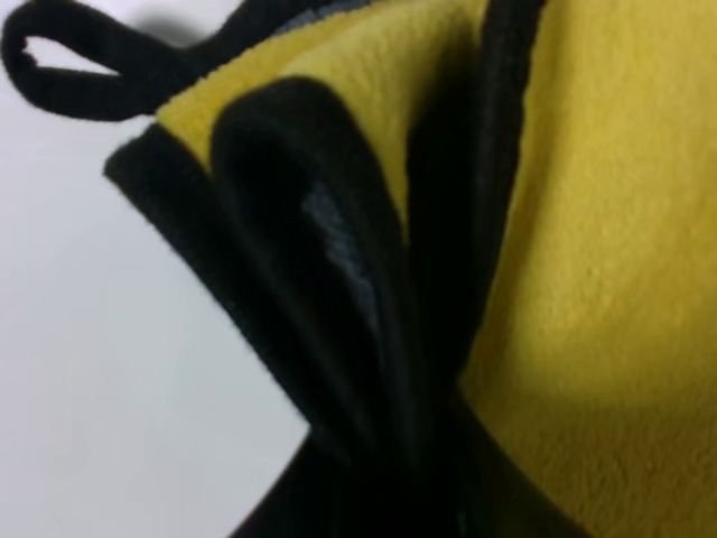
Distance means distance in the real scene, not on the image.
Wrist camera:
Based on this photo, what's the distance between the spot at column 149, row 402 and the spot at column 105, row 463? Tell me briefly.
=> Around 1.0 inches.
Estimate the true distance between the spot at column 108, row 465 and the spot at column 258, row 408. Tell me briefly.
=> Around 2.0 inches.
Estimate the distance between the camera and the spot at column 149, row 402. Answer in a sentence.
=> That's 7.6 inches.
